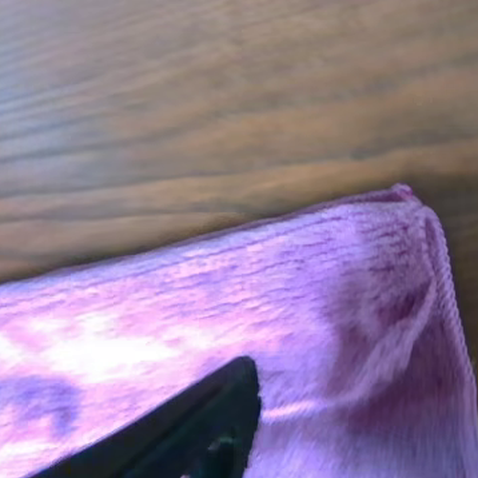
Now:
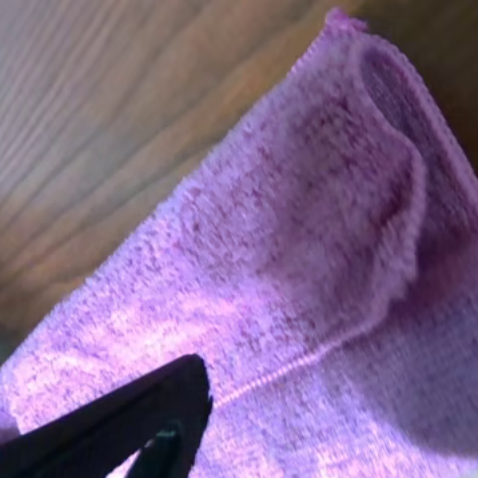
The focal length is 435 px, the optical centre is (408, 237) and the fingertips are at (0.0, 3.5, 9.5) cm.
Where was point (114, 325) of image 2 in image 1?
[83, 322]
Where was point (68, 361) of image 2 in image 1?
out of view
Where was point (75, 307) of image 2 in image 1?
[47, 292]
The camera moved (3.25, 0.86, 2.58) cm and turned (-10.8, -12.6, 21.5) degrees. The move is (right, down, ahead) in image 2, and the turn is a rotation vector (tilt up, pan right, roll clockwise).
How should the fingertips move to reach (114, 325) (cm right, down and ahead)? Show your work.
Same point in image 1: (83, 322)
Lens distortion: small
With the camera's turn undone = (83, 322) rotated by (10.8, 12.6, -21.5) degrees = (250, 316)
Parallax in x = 250 − 114 = 136 px
Pixels from centre = 250 − 408 = -158 px
Depth = (focal length × move right − pixels from centre × move ahead) / parallax = (435 × 3.25 − (-158) × 2.58) / 136 = (1413.75 − (-407.64)) / 136 = 1821.39 / 136 = 13.4 cm
Right of the camera ≈ -9.2 cm
Down from the camera ≈ 2.8 cm
From the fingertips = (right, down, depth) − fingertips = (-9.2, 2.8, 13.4) − (0.0, 3.5, 9.5) = (-9.2, -0.7, 3.9) cm
Would the fingertips close on that exact spot? no
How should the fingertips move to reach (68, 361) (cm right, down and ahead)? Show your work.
Same point in image 1: out of view, so can't triangulate
Depth by eye ≈ 15.6 cm
Right of the camera ≈ -12.4 cm
Down from the camera ≈ 4.5 cm
From the fingertips = (right, down, depth) − fingertips = (-12.4, 4.5, 15.6) − (0.0, 3.5, 9.5) = (-12.4, 1.0, 6.1) cm
Would the fingertips close on that exact spot? no
